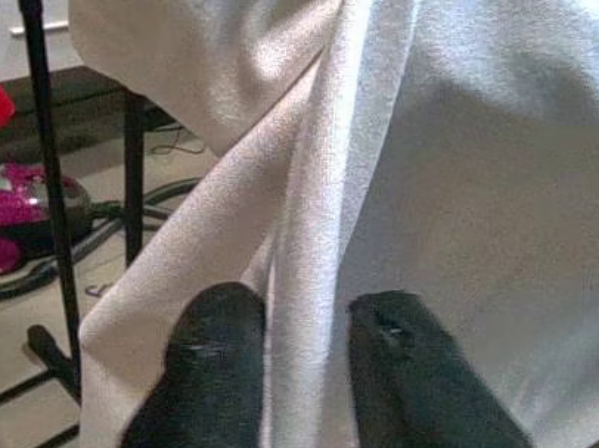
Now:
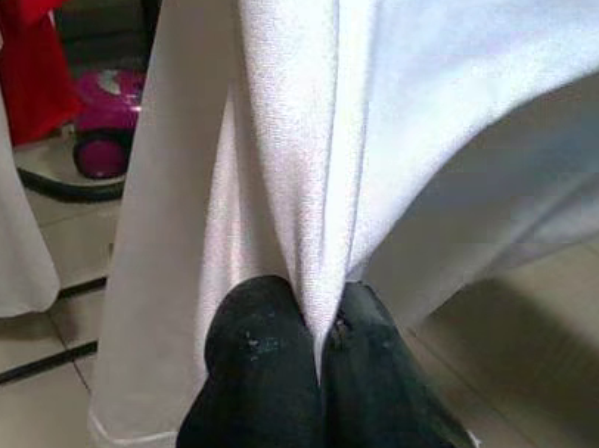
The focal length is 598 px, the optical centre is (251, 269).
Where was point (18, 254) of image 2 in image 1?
out of view
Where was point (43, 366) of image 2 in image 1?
out of view
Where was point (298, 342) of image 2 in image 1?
on the gripper
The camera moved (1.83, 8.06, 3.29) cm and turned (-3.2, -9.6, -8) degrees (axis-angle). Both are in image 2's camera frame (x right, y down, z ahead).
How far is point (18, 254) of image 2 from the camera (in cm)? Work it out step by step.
Same point in image 1: out of view, so can't triangulate
Estimated depth ~ 73.3 cm
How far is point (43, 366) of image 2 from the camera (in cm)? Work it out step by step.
Same point in image 1: out of view, so can't triangulate
Estimated depth ~ 90.7 cm
